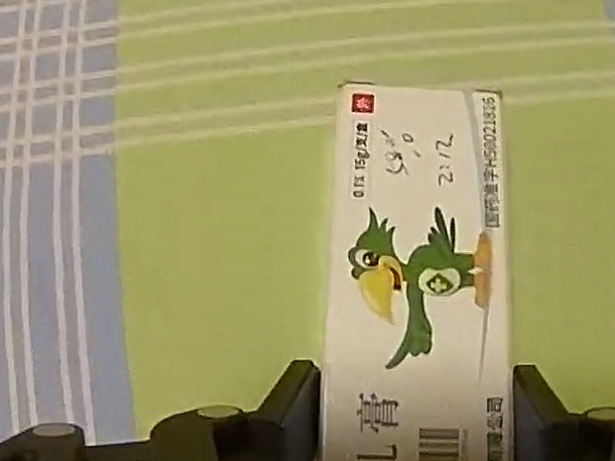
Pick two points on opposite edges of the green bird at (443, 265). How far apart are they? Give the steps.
Real size: about 2.9 cm
Edge pixels: (363, 296), (488, 249)
Size in the image = sqrt((488 - 363)^2 + (296 - 249)^2) = 134 px
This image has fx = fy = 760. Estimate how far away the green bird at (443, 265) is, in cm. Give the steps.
Distance = focal length * real size / size in the image = 760 * 2.9 / 134 = 16.4 cm
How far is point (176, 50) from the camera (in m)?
0.20
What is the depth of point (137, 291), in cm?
17.2
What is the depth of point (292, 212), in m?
0.18
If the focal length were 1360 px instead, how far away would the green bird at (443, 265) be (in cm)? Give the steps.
Distance = focal length * real size / size in the image = 1360 * 2.9 / 134 = 29.4 cm
